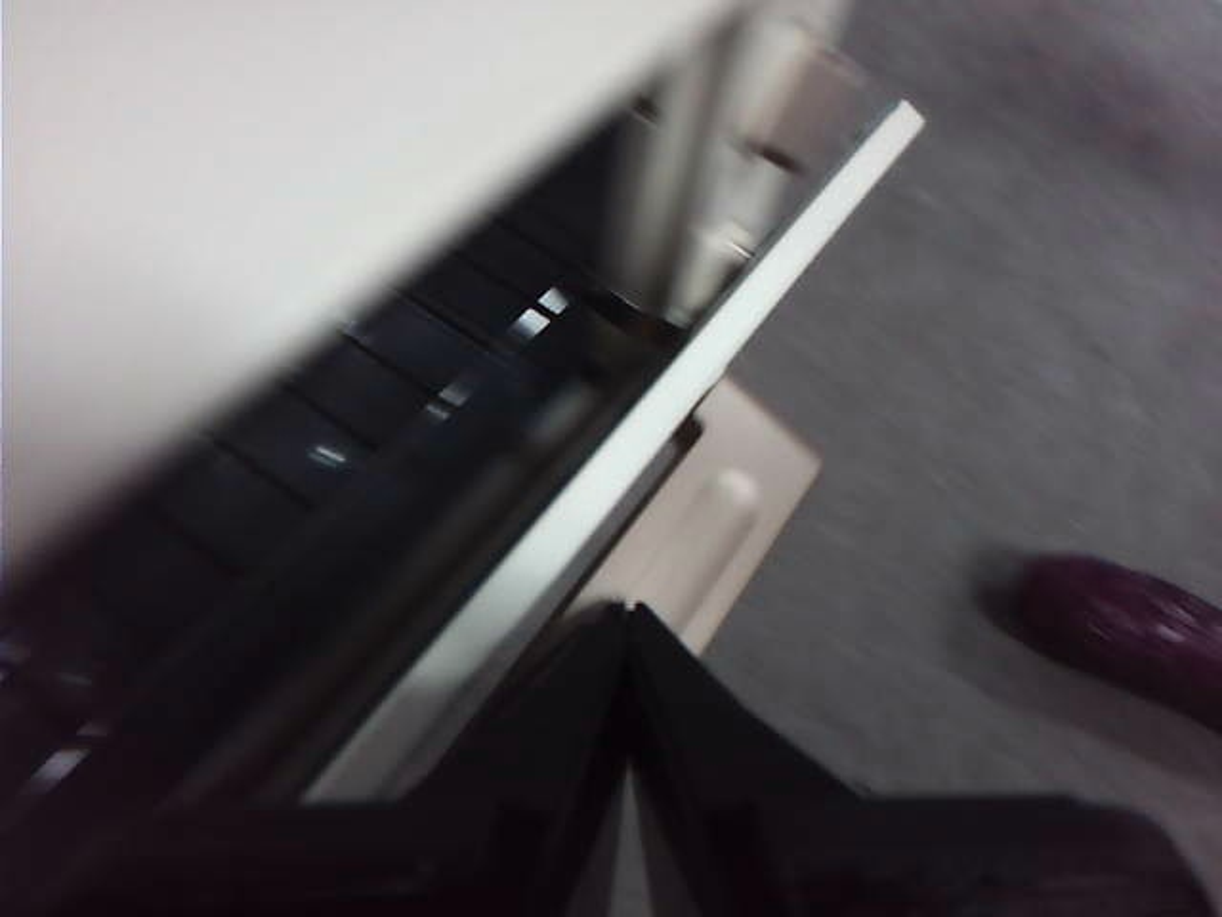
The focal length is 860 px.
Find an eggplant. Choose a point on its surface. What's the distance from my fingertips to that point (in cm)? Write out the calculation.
Where the fingertips would meet: pixel (632, 667), depth: about 12.3 cm
Eggplant: pixel (1127, 619), depth: about 31.1 cm
Forward = object depth - fingertip depth = 31.1 - 12.3 = 18.8 cm
Right of the fingertips: about 17.8 cm
Down from the fingertips: about 2.8 cm
Distance = sqrt(forward^2 + right^2 + down^2) = sqrt(18.8^2 + 17.8^2 + 2.8^2) = 26.0 cm
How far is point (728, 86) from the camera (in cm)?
21.3
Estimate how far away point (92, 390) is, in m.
0.12
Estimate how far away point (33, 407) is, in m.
0.11
